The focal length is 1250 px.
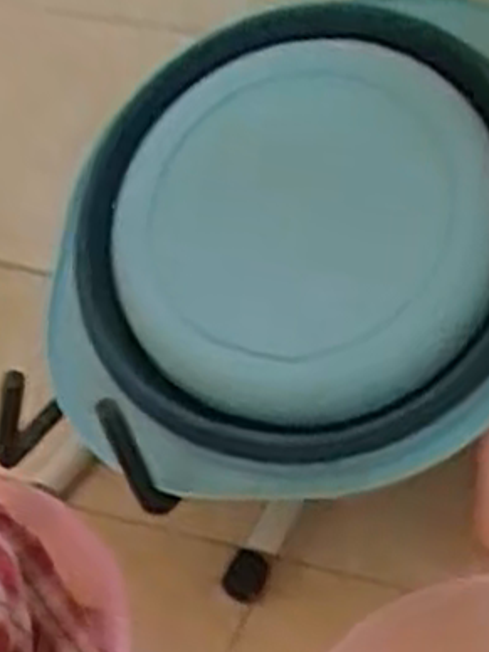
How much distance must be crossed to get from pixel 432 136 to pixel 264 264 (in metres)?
0.182

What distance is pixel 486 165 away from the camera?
0.845 m

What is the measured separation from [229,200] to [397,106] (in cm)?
17.1

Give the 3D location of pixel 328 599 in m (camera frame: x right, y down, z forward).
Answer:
(0.065, 0.210, 0.951)

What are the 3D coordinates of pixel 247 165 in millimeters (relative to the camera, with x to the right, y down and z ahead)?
(3, -122, 970)

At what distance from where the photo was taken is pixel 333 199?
0.945 meters

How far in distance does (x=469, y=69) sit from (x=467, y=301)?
159 millimetres

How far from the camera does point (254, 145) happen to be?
0.960 meters

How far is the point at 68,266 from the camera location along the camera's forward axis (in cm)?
88.0

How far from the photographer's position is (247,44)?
36.44 inches

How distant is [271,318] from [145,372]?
14.2 cm

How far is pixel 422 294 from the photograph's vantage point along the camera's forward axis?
2.964 ft

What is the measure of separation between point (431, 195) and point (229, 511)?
29.4 centimetres

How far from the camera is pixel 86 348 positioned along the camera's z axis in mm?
880

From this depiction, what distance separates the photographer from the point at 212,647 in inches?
36.65

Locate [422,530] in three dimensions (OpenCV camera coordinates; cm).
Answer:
(13.8, 15.8, 95.5)

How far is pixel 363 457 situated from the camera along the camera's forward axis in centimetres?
81.9

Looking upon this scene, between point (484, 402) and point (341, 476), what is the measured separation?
0.108 meters
